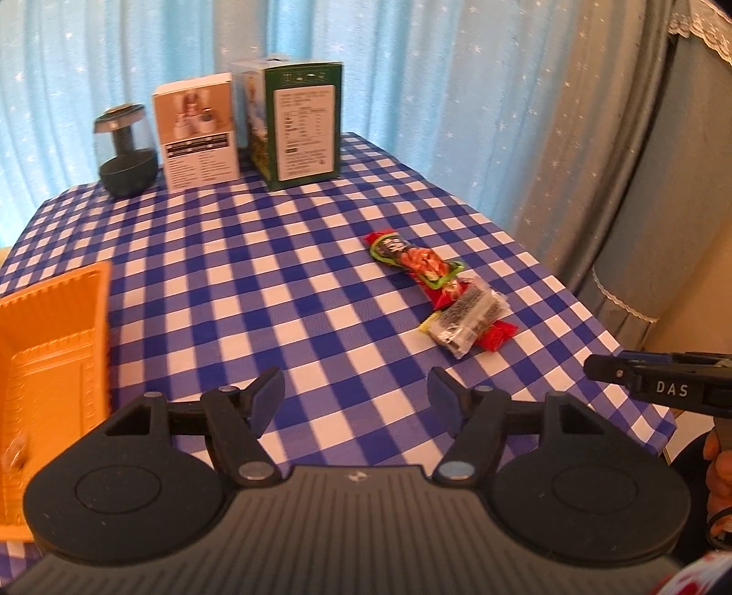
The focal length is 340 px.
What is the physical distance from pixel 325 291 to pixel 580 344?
0.31 metres

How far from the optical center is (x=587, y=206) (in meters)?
1.02

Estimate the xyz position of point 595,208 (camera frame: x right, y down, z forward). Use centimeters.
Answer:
(91.0, -30.8, 103.9)

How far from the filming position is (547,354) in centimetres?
32.8

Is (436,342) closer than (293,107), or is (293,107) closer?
(436,342)

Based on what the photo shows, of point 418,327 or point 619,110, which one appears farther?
point 619,110

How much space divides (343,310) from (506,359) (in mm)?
179

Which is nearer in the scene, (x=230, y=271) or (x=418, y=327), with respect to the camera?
(x=418, y=327)

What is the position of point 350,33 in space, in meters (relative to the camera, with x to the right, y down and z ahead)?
(-0.014, -0.592, 0.628)

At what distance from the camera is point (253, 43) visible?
575 mm

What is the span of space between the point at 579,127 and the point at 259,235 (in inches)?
43.78

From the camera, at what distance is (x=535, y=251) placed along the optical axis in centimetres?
125.0

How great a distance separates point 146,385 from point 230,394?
245 millimetres

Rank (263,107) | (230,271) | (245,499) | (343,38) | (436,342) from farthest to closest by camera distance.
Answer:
(343,38)
(263,107)
(230,271)
(436,342)
(245,499)

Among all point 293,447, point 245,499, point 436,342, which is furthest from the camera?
point 436,342

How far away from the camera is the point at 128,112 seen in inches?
17.65

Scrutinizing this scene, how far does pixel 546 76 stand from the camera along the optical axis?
2.567ft

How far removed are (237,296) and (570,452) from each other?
1.165 ft

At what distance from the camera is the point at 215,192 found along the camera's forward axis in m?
0.53

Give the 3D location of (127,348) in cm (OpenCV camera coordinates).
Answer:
(-24.0, 6.2, 29.6)

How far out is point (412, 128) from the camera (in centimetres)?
86.3

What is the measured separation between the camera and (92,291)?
0.29 m

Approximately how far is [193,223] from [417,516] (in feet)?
1.65
